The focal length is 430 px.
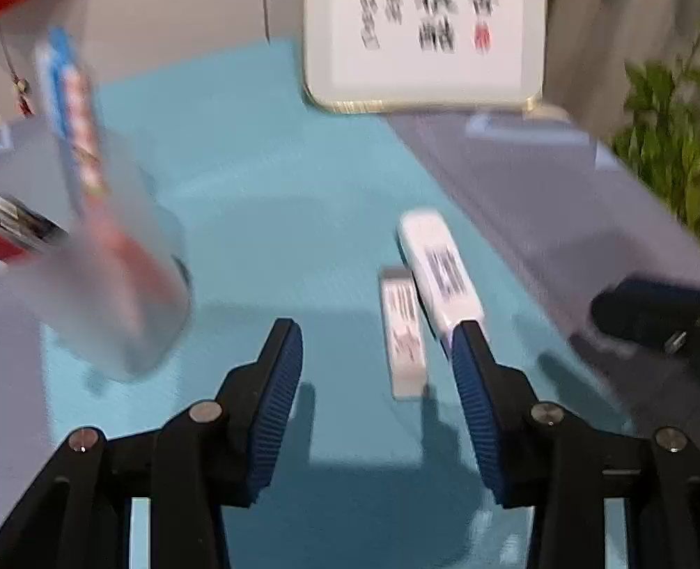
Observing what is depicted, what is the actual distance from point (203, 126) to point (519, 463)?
30.2 centimetres

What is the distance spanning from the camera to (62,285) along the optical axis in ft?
0.398

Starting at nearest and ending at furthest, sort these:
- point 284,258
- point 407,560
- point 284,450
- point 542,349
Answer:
point 407,560 → point 284,450 → point 542,349 → point 284,258

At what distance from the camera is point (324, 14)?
0.258 m

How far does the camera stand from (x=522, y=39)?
27.3 centimetres

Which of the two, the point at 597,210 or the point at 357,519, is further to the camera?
the point at 597,210

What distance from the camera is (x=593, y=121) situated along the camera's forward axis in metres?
0.737

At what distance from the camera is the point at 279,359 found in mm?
100

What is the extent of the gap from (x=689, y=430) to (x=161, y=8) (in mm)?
683

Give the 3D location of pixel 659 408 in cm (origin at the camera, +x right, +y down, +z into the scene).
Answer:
(15.3, 7.0, 16.9)

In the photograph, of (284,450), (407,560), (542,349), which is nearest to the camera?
(407,560)

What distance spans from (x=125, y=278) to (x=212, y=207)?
0.107 metres

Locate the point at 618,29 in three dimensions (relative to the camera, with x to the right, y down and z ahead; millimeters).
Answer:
(490, -453, 563)

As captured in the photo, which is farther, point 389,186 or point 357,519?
point 389,186

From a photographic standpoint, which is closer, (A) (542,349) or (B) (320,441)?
(B) (320,441)

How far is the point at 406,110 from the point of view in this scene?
301 millimetres

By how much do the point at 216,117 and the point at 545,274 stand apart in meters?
0.256

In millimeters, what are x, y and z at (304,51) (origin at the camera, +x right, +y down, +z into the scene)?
(-36, -165, 272)

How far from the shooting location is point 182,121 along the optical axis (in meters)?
0.295

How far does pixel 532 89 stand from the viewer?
0.967 ft

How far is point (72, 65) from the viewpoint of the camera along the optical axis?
0.120m

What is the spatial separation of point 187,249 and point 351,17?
195mm

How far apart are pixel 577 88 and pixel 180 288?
35.36 inches
